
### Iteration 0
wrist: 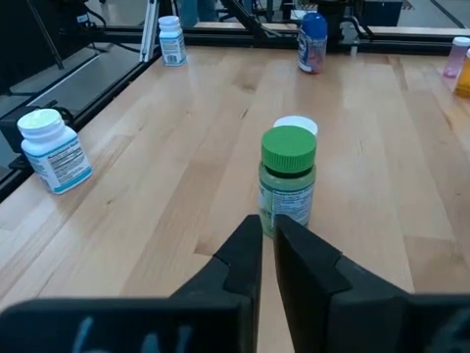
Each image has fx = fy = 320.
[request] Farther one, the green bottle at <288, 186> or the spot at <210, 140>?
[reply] The spot at <210, 140>
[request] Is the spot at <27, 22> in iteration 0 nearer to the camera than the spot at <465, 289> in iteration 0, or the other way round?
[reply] The spot at <465, 289> in iteration 0
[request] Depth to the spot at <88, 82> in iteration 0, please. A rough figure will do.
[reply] Roughly 270 centimeters

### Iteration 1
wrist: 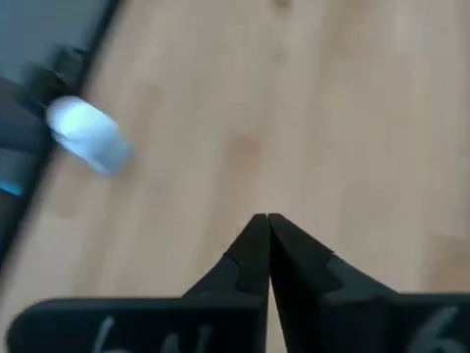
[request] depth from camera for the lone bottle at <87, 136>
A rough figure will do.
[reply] Roughly 30 centimeters

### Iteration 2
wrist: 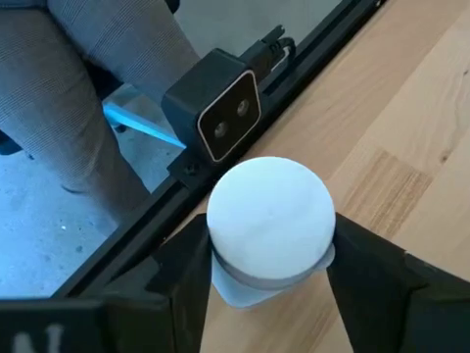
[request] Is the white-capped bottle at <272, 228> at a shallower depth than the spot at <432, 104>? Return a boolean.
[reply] True
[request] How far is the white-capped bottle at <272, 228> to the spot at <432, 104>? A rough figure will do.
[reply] Roughly 17 centimeters
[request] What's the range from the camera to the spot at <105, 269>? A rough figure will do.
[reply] Roughly 19 centimeters
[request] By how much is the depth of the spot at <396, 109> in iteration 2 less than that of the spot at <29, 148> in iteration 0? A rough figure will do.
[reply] 12 centimeters
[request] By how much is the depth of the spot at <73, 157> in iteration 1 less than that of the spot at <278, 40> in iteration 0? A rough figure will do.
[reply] 30 centimeters
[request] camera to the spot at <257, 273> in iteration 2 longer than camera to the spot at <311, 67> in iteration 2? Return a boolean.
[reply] False
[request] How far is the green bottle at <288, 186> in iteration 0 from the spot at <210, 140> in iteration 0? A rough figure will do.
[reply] Roughly 20 centimeters
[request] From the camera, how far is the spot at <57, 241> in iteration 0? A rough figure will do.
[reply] Roughly 31 centimeters
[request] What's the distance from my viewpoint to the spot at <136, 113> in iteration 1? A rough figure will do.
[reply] Roughly 39 centimeters
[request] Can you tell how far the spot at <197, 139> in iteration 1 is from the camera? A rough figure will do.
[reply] Roughly 38 centimeters
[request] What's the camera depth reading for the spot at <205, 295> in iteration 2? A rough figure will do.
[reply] Roughly 8 centimeters
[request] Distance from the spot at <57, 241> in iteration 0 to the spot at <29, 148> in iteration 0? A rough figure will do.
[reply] Roughly 10 centimeters
